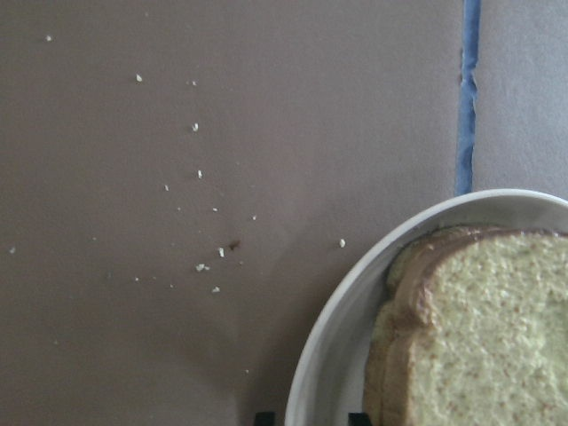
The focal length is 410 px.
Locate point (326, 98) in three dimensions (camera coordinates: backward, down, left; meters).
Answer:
(-0.183, -0.052, -0.019)

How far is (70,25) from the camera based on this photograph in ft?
0.513

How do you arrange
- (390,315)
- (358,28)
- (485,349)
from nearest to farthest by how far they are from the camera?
(485,349)
(390,315)
(358,28)

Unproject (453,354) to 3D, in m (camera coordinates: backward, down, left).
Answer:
(-0.137, 0.046, -0.056)

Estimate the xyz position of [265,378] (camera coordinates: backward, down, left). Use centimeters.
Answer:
(-17.5, 6.9, 0.8)

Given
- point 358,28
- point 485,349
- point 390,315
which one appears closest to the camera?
point 485,349

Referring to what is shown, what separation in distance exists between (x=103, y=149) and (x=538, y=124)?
0.210 meters

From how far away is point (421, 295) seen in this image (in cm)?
14.0

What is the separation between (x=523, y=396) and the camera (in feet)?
0.451

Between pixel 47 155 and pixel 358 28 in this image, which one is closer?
pixel 47 155

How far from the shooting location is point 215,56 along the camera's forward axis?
17.1 cm

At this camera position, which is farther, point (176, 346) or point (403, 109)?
point (403, 109)

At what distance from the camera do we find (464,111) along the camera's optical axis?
0.202m

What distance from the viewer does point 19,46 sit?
15.2cm

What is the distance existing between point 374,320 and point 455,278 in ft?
0.148

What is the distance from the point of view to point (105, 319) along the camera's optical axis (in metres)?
0.159

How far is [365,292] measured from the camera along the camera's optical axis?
0.174 meters

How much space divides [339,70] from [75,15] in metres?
0.109

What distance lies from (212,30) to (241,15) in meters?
0.014

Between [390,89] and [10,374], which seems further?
[390,89]

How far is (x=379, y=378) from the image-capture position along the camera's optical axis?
15.2 centimetres

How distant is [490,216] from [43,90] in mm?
194

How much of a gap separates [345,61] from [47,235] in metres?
0.143
